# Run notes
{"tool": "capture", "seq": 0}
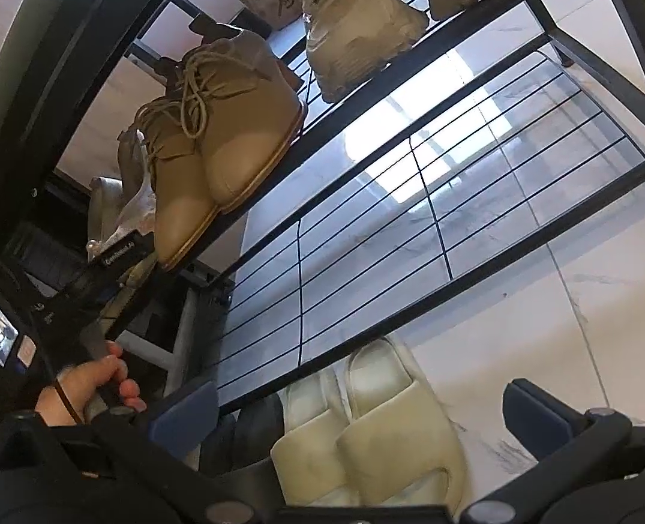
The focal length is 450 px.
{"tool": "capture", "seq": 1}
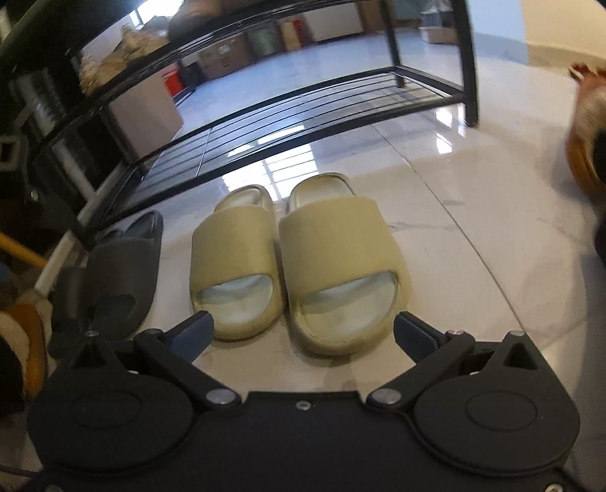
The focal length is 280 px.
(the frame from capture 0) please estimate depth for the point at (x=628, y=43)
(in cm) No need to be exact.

44 centimeters

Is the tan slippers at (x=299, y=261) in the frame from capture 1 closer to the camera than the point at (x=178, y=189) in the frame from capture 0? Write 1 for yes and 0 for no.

1

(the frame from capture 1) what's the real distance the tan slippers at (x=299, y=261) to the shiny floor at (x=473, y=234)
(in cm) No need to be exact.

17 centimeters

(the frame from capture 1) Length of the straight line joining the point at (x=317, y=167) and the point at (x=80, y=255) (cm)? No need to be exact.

51 centimeters

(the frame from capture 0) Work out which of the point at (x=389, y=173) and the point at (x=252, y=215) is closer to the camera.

the point at (x=389, y=173)

